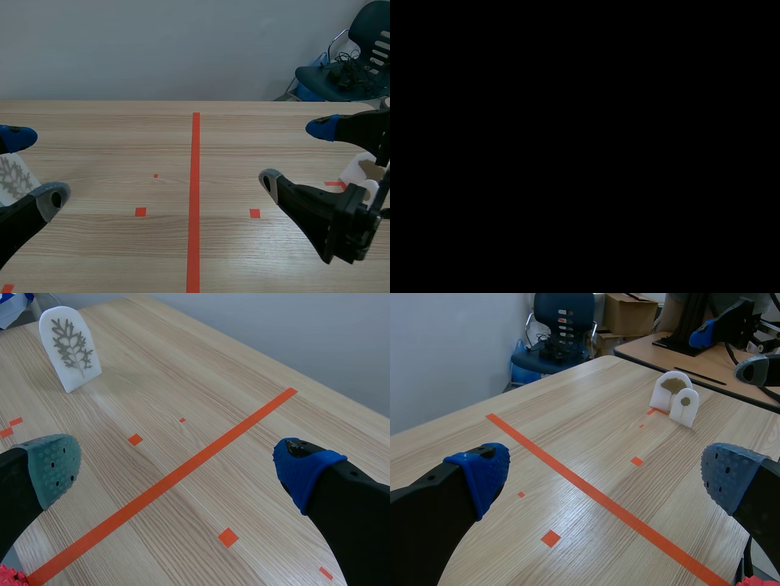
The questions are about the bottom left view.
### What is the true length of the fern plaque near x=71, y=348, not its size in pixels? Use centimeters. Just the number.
14.3

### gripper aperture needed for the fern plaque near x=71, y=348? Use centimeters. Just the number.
8.9

